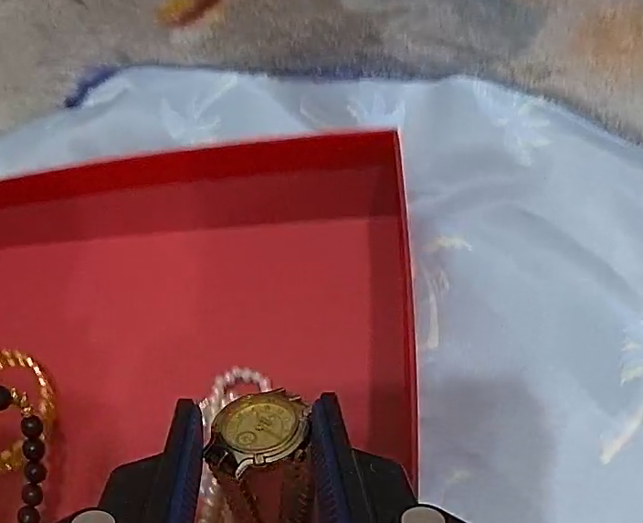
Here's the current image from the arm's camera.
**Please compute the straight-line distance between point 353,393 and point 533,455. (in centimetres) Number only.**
6.9

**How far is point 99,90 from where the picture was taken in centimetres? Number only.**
30.4

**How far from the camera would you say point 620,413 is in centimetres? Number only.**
17.4

